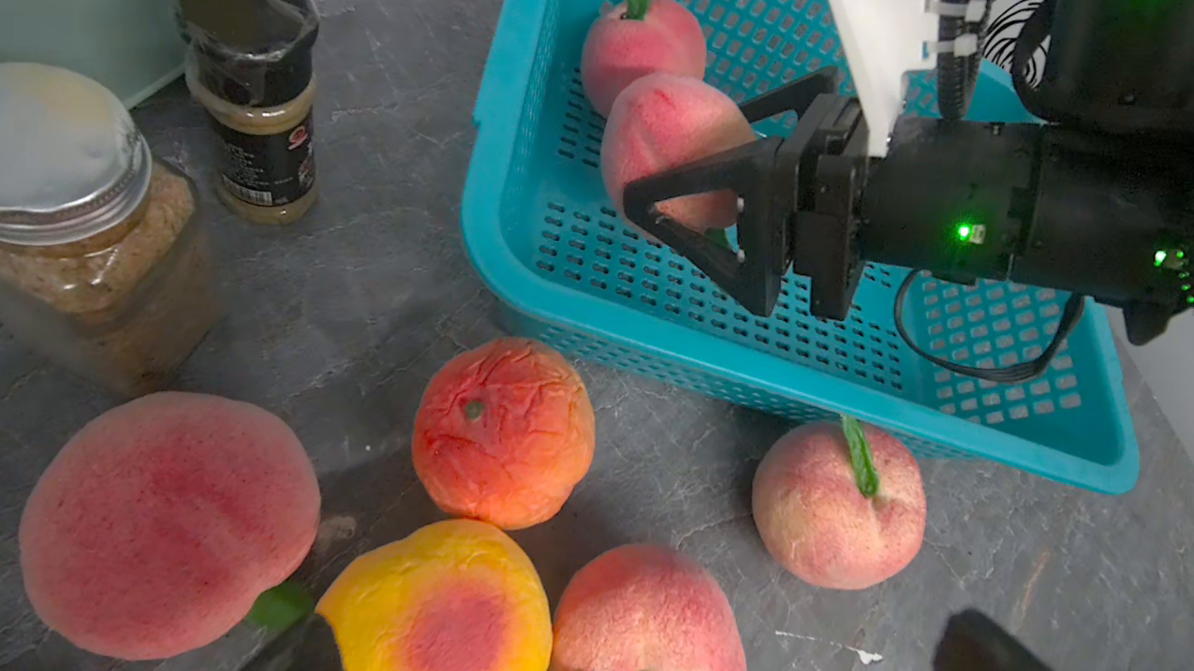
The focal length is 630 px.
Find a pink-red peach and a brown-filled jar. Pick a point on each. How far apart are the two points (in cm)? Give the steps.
Pink-red peach: pixel (839, 537), depth ≈ 27.4 cm
Brown-filled jar: pixel (245, 14), depth ≈ 19.9 cm
Difference in the image plane ≈ 28.1 cm
Depth difference = 27.4 - 19.9 = 7.5 cm
Total distance = √(difference in the image plane² + depth difference²) = √(28.1² + 7.5²) = 29.1 cm
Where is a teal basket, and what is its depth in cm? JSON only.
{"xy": [539, 213], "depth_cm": 34.3}
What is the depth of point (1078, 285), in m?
0.22
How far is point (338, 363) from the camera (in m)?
0.27
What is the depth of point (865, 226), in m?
0.24
